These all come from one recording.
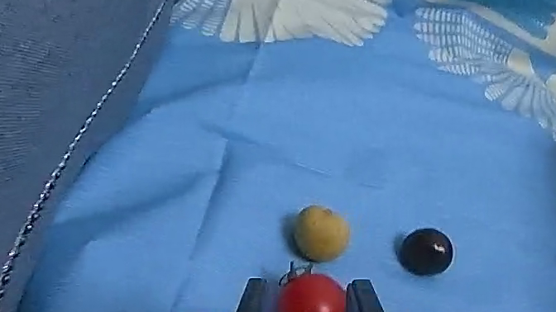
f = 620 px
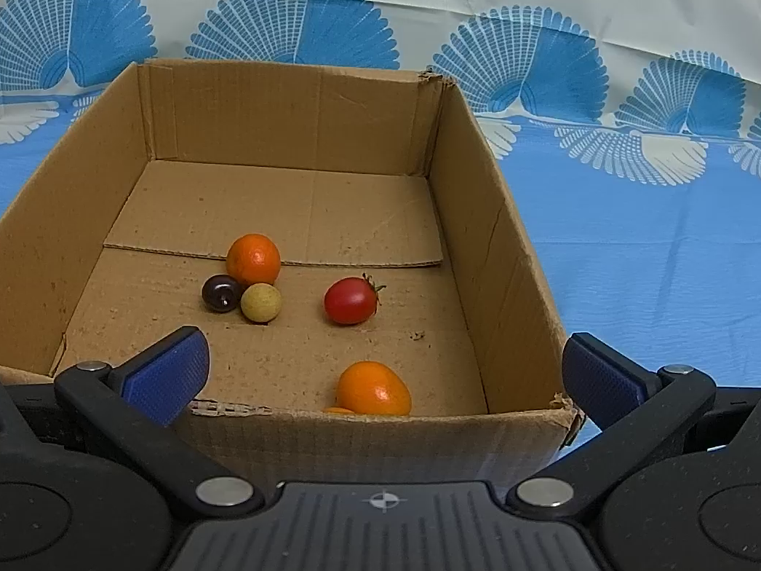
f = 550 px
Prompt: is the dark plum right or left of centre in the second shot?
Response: left

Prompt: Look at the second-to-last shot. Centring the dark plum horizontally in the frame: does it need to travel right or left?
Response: left

